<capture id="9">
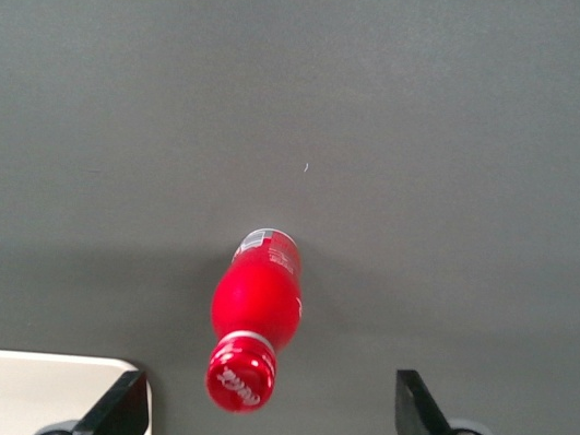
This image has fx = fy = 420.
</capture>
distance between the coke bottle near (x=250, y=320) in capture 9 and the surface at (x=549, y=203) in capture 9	27.6 cm
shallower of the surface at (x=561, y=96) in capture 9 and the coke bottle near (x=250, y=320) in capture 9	the coke bottle near (x=250, y=320) in capture 9
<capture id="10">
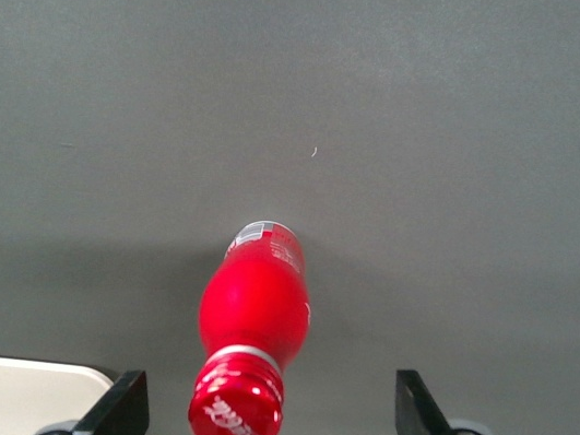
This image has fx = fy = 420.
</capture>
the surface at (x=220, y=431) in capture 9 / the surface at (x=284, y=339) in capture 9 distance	21.7 cm
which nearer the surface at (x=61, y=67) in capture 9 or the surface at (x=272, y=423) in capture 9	the surface at (x=61, y=67) in capture 9
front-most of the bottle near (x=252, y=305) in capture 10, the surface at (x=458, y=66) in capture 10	the bottle near (x=252, y=305) in capture 10
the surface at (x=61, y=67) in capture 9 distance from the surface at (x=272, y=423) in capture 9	34.1 cm
